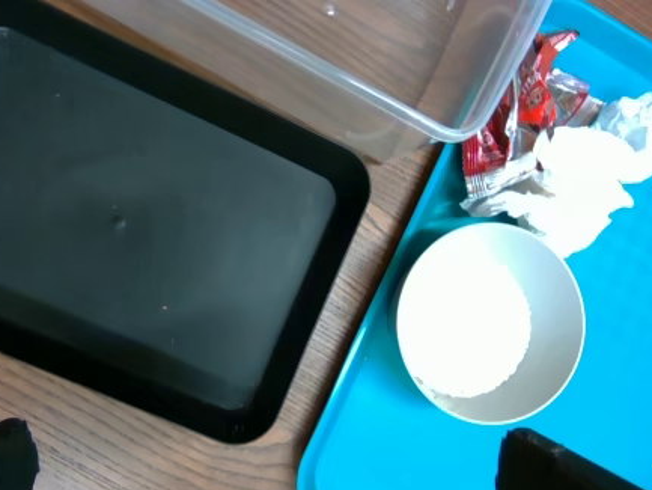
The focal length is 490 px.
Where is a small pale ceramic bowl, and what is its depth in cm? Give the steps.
Pixel: (496, 246)
Edges: (428, 396), (552, 252)
Apparent size = sqrt((552 - 428)**2 + (396 - 252)**2) = 190 px
Physical size ~ 11.9 cm
Depth = focal length * physical size / apparent size = 490 * 11.9 / 190 = 30.7 cm
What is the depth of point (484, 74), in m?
0.26
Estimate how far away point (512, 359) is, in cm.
32.9
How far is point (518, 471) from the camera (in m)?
0.09
